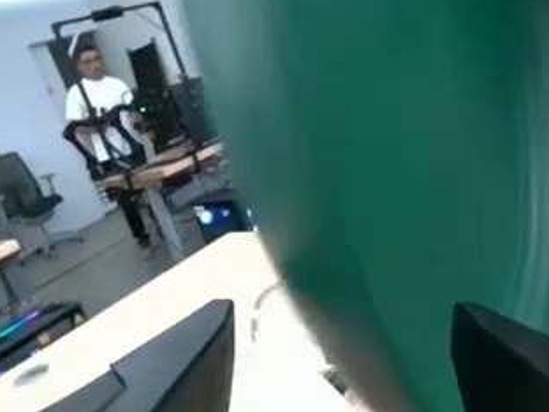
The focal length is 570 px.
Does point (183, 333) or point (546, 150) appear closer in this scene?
point (183, 333)

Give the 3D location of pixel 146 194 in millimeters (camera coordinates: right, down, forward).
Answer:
(-853, -74, 3866)

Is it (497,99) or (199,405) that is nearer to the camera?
(199,405)

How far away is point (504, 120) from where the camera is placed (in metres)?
0.196

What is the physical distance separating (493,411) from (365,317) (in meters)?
0.034

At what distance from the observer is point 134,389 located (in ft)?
0.227

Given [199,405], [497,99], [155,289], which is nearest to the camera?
[199,405]

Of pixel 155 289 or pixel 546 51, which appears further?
pixel 155 289

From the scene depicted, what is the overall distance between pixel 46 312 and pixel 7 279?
270 millimetres

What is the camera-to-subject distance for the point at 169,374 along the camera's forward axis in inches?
2.89

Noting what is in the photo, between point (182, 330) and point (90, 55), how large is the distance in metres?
4.548

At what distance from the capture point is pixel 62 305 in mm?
2436

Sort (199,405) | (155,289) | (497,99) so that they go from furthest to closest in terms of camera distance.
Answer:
(155,289), (497,99), (199,405)

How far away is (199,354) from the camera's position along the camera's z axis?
7.9 cm

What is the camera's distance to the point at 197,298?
1216 millimetres

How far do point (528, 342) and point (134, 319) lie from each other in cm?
120.8

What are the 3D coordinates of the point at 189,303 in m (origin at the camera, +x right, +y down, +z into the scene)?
(-0.179, 0.206, 1.201)

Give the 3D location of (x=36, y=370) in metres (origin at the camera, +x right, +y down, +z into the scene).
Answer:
(-0.476, 0.330, 1.139)

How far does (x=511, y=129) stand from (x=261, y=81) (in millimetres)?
122

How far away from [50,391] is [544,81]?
1025 mm

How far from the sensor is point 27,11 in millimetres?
4501

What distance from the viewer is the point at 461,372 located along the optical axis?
9.8cm

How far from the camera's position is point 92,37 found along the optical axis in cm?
428.5
